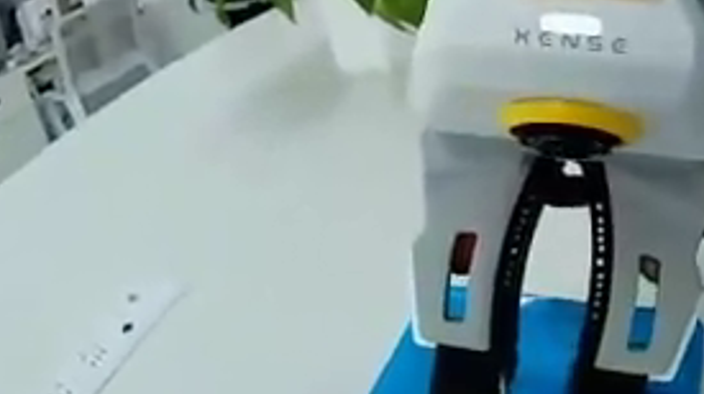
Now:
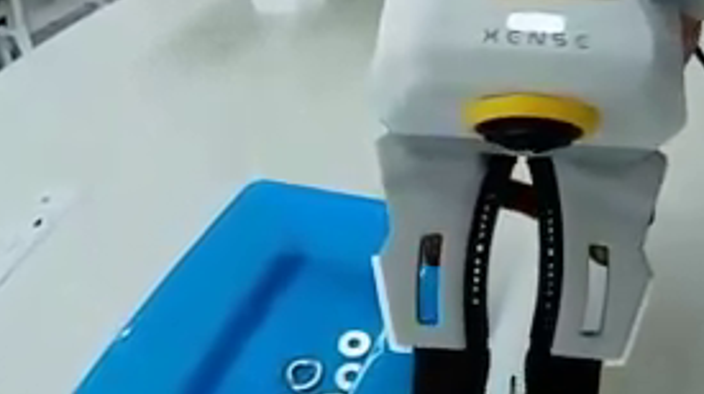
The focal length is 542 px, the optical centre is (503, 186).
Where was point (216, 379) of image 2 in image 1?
out of view
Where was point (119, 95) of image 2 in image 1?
[201, 167]
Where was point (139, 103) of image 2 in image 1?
[228, 176]
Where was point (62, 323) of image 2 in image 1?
out of view
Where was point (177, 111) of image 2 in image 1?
[277, 184]
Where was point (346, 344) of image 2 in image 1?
out of view
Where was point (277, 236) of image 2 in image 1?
hidden
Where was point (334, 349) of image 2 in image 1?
out of view
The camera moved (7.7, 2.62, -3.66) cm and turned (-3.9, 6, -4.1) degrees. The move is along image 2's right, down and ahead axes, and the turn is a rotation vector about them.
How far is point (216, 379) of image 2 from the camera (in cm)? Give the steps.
Same point in image 1: out of view, so can't triangulate
Depth ≈ 23.0 cm
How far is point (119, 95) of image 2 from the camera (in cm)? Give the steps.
Same point in image 1: (201, 167)
Lens distortion: too large to triangulate
Depth ≈ 49.8 cm
